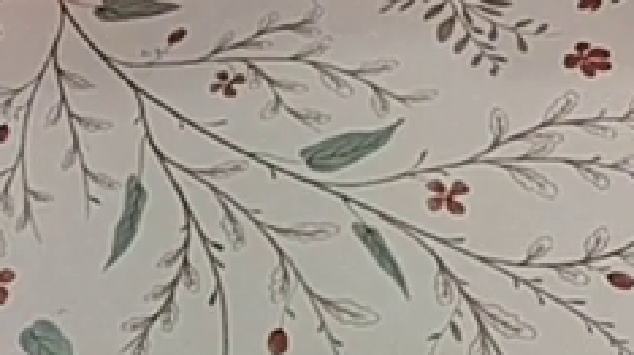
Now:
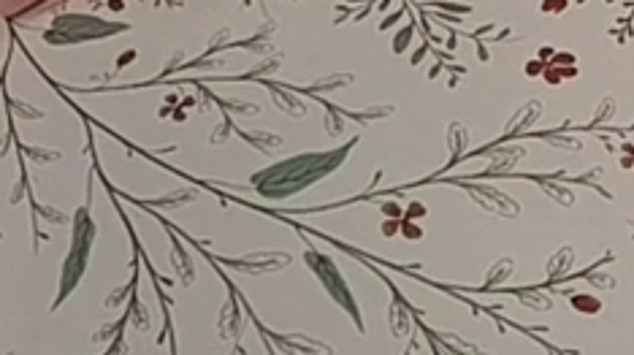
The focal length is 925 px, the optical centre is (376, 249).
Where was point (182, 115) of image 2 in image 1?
[233, 91]
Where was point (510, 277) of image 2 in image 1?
[549, 253]
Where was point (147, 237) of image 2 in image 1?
[199, 204]
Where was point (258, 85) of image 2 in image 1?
[307, 66]
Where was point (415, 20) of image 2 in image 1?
[458, 12]
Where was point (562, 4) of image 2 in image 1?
[597, 3]
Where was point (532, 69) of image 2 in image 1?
[569, 62]
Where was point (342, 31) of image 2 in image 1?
[388, 19]
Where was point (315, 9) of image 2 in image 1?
out of view
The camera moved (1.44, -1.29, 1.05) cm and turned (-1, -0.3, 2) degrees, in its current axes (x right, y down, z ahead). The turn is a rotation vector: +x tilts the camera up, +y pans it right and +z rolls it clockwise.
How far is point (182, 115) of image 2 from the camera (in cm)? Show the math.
Match in image 1: (233, 91)
Lens distortion: small
Without the rotation = (233, 91) rotated by (1, 0.3, -2) degrees = (232, 79)
Shift in x = 232 - 182 = 50 px
Pixels from centre = 232 - 376 = -144 px
Depth = (focal length * move right - pixels from centre * move ahead) / shift = (925 * 1.44 - (-144) * 1.05) / 50 = (1332 - (-151.2)) / 50 = 1483.2 / 50 = 29.7 cm
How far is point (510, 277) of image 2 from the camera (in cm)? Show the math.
Match in image 1: (549, 253)
Lens distortion: small
Without the rotation = (549, 253) rotated by (1, 0.3, -2) degrees = (554, 231)
Shift in y = 231 - 277 = -46 px
Pixels from centre = 231 - 249 = -18 px
Depth = (focal length * move down - pixels from centre * move ahead) / shift = (925 * (-1.29) - (-18) * 1.05) / (-46) = (-1193.25 - (-18.9)) / (-46) = -1174.35 / (-46) = 25.5 cm
